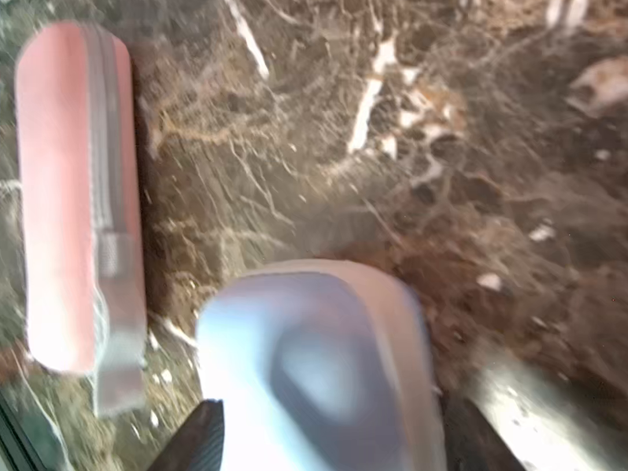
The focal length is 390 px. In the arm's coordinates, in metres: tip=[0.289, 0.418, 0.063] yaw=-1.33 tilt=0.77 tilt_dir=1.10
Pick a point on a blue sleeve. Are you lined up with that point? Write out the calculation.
Blue sleeve: pixel (324, 361)
Where the gripper would land, going straight down: (339, 409)
Error right in the picture ≈ -0.006 m
Error up in the picture ≈ 0.010 m
Picture right, in the arm's axes = (cos(yaw), sin(yaw)) = (cos(-1.33), sin(-1.33)) = (0.238, -0.971)
Picture up, in the arm's axes = (-sin(yaw), cos(yaw)) = (0.971, 0.238)
Move = error right · picture right + error up · picture up = -0.006 · (0.238, -0.971) + 0.010 · (0.971, 0.238) = (0.008, 0.008) m
New position = tip + move = (0.289, 0.418) + (0.008, 0.008) = (0.297, 0.426) m
Distance to move = √(0.008² + 0.008²) = 0.011 m
Lined up (within 0.02 m)? 0.011 < 0.02, so yes
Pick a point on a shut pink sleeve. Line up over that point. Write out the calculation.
Shut pink sleeve: pixel (59, 193)
Where the gripper would land, going straight down: (339, 409)
Error right in the picture ≈ -0.172 m
Error up in the picture ≈ 0.049 m
Picture right, in the arm's axes = (cos(yaw), sin(yaw)) = (cos(-1.33), sin(-1.33)) = (0.238, -0.971)
Picture up, in the arm's axes = (-sin(yaw), cos(yaw)) = (0.971, 0.238)
Move = error right · picture right + error up · picture up = -0.172 · (0.238, -0.971) + 0.049 · (0.971, 0.238) = (0.007, 0.179) m
New position = tip + move = (0.289, 0.418) + (0.007, 0.179) = (0.296, 0.597) m
Distance to move = √(0.007² + 0.179²) = 0.179 m
Lined up before moving (within 0.02 m)? 0.179 ≥ 0.02, so no
